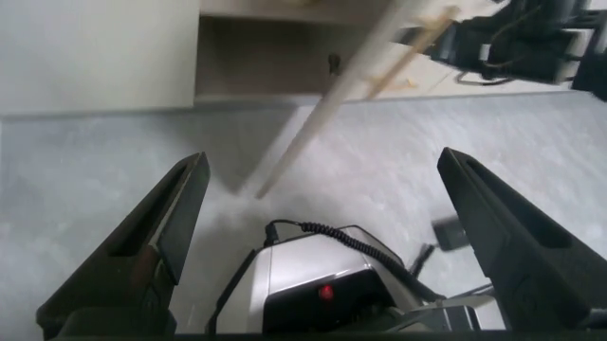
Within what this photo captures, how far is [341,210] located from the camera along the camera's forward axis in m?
0.940

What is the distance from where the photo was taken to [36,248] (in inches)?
27.15

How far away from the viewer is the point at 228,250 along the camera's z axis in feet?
2.651

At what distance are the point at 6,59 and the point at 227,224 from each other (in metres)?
0.544

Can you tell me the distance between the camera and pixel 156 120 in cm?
83.2

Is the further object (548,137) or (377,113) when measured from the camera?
(548,137)

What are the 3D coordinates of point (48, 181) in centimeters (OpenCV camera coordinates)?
(-60.1, 1.2, 72.1)

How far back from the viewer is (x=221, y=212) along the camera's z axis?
32.89 inches

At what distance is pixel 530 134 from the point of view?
4.470 feet

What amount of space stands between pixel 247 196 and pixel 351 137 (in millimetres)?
416

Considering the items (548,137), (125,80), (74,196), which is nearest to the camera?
(125,80)

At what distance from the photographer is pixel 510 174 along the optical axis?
122.7 cm

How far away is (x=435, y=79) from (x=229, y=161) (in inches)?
27.51

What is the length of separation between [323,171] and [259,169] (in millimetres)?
205

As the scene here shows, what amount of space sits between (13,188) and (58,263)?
200 millimetres

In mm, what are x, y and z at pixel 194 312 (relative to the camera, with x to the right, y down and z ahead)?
(-255, 329, 737)

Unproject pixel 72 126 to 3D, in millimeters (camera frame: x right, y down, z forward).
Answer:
(-567, -124, 752)

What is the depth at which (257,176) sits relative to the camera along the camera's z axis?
0.900 meters

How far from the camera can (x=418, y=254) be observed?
3.153 feet

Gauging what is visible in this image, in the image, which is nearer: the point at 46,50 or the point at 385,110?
the point at 46,50

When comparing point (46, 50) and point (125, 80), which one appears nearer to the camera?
point (46, 50)

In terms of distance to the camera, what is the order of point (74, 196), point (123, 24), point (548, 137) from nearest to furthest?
point (123, 24), point (74, 196), point (548, 137)

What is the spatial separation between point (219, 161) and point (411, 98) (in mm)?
770
